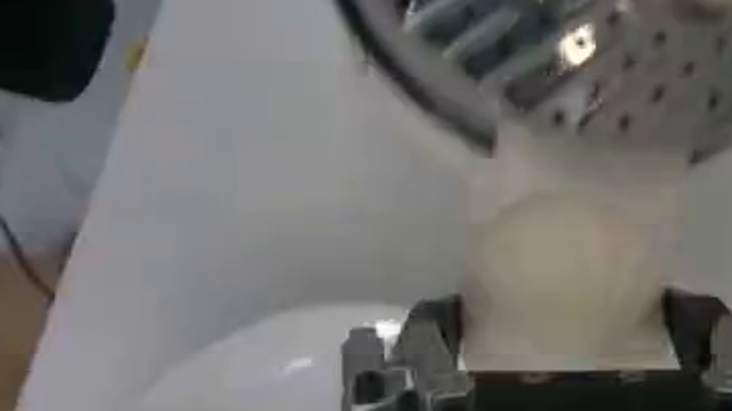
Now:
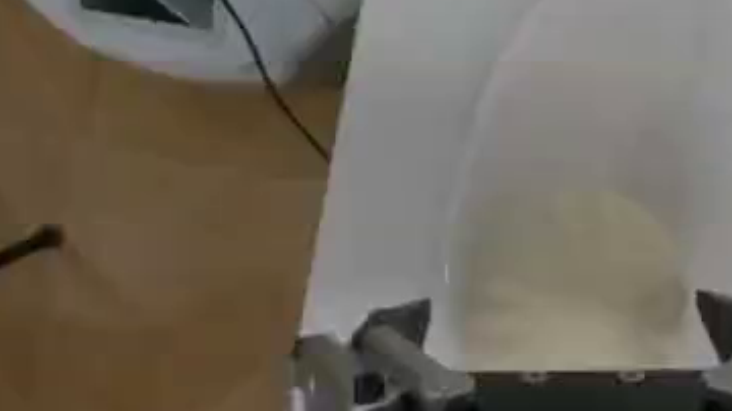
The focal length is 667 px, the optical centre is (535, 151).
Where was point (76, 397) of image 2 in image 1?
out of view
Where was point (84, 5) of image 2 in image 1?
out of view
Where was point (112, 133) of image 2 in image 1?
out of view
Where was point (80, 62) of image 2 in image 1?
out of view
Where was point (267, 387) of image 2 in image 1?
out of view
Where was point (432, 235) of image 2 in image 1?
out of view
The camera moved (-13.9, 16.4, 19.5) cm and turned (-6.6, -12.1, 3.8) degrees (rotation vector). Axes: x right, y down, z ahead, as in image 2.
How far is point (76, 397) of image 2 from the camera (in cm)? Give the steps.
Same point in image 1: out of view, so can't triangulate
Estimated depth ≈ 97.6 cm
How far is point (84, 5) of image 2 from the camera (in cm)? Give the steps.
Same point in image 1: out of view, so can't triangulate
Estimated depth ≈ 78.5 cm
